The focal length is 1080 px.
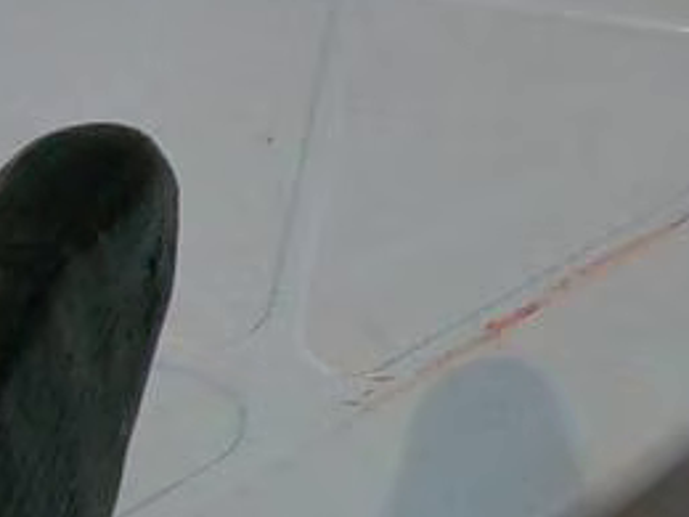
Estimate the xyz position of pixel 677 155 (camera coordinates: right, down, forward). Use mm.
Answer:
(63, -19, 197)

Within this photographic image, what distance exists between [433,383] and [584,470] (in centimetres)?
2.6

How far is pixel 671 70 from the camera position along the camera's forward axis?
215 millimetres

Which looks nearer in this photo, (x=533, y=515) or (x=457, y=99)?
(x=533, y=515)

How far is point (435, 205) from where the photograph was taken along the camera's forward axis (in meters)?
0.19

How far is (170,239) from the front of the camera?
106 millimetres

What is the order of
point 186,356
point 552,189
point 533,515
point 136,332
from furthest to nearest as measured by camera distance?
point 552,189 → point 186,356 → point 533,515 → point 136,332

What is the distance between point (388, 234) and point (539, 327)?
0.102 feet

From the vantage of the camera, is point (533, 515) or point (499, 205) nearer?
point (533, 515)

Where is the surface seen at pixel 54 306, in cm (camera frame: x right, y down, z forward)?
(-1.9, 0.3, 7.5)

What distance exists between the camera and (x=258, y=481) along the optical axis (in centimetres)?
15.1

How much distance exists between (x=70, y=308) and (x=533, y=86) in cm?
15.2

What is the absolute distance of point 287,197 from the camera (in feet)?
0.63

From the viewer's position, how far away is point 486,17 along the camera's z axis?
231 mm

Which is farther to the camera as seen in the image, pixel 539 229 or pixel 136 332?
pixel 539 229

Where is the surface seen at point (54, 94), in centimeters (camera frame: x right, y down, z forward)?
(-5.6, -3.3, 21.4)

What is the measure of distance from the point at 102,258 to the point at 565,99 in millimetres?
144

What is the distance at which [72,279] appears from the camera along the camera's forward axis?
0.08m

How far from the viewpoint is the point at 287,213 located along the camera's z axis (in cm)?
18.8

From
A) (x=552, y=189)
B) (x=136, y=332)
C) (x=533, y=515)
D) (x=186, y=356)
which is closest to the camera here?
(x=136, y=332)

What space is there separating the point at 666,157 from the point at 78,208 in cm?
14.0

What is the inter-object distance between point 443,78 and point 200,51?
0.05 meters

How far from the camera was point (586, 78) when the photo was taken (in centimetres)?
21.4
